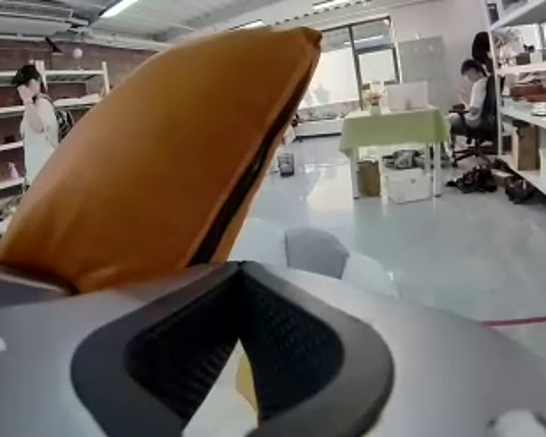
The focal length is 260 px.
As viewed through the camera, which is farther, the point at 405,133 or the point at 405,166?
the point at 405,166

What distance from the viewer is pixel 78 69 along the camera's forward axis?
2.91 m

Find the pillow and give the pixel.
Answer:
(154,152)

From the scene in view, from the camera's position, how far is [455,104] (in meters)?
4.29

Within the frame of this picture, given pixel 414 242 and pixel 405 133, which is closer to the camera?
pixel 414 242

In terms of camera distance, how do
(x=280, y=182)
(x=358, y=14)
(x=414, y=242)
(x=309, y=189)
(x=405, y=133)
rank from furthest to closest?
1. (x=358, y=14)
2. (x=280, y=182)
3. (x=309, y=189)
4. (x=405, y=133)
5. (x=414, y=242)

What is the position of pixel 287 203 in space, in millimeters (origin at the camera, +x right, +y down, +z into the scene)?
(149, -144, 2682)

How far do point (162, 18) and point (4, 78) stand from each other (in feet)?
9.33

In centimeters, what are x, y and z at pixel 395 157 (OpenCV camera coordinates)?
(150.4, -67.4, 308.2)

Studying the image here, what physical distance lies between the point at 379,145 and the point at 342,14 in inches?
154.84

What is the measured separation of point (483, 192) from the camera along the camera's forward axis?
2.04 meters

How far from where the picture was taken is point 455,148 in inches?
120.24

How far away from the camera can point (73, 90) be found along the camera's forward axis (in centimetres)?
309.0

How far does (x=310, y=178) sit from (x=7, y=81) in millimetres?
4181

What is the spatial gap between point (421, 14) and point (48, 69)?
21.475 ft

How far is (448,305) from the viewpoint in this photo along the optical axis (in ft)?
3.87

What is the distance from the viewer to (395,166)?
3.05 m

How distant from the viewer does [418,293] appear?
1300 mm
